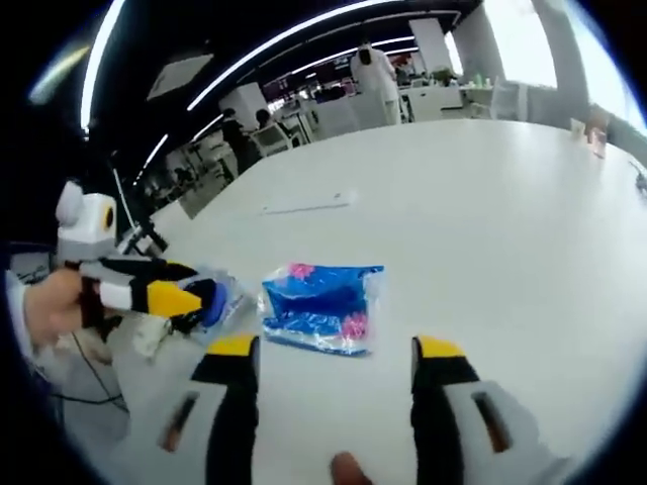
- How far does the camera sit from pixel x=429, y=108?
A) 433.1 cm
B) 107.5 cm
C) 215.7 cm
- C
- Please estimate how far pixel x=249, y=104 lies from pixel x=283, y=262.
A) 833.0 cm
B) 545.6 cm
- B
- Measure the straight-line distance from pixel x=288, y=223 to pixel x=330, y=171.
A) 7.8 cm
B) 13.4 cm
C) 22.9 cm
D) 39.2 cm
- C
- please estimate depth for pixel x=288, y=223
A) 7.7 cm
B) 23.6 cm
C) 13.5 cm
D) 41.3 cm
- D
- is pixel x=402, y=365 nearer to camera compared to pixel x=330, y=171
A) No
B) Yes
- B
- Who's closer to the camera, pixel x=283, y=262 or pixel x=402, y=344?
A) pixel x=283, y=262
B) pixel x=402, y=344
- B
